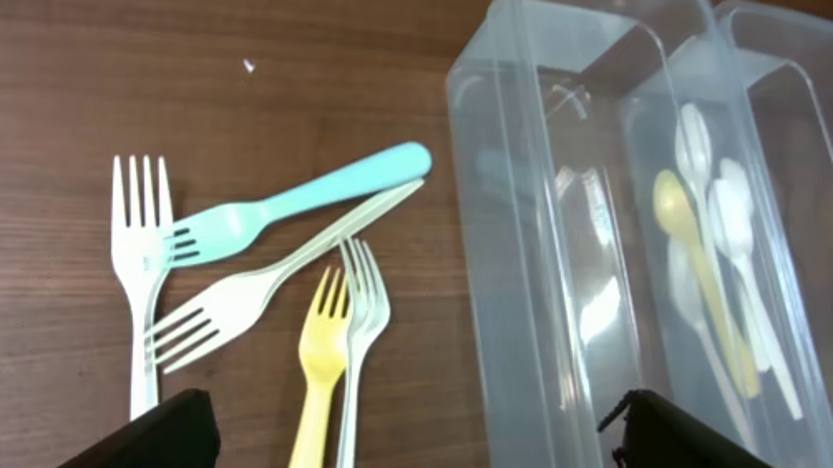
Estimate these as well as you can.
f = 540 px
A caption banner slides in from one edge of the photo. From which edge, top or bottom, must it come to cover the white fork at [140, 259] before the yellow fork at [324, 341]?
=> top
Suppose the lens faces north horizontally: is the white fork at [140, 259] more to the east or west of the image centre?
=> west
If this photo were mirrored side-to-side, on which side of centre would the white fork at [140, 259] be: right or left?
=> right
